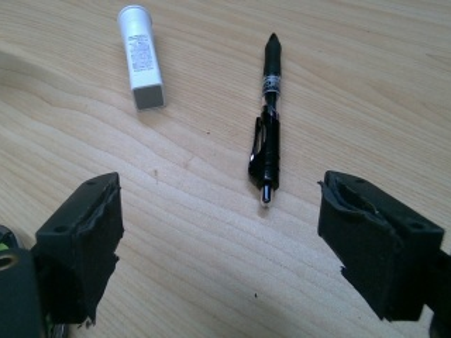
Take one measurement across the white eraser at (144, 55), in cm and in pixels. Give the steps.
Physical size ≈ 1.8 cm
Edges: (128, 59), (155, 54)
Size in pixels = sqrt((155 - 128)^2 + (59 - 54)^2) = 27 px
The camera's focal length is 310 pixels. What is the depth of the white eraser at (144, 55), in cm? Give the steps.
Depth = focal length * physical size / size in pixels = 310 * 1.8 / 27 = 20.7 cm
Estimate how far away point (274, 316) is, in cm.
12.6
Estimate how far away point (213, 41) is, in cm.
24.3
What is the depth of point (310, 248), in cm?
14.2
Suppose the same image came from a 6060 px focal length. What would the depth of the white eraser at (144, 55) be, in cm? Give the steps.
Depth = focal length * physical size / size in pixels = 6060 * 1.8 / 27 = 404.0 cm
